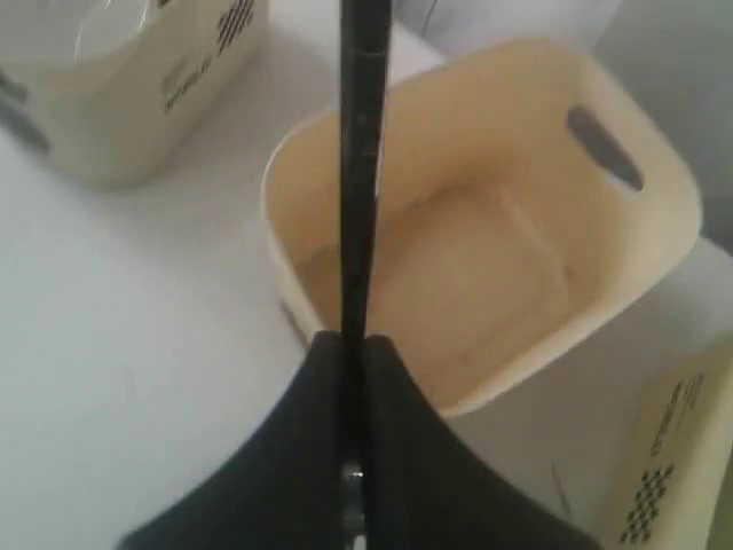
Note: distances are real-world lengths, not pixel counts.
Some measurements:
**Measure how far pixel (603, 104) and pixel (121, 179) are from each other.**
37.5 cm

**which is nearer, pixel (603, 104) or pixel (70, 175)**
Pixel (603, 104)

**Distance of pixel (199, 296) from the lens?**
46.7 cm

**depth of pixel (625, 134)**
39.1 cm

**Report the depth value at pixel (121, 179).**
46.7 cm

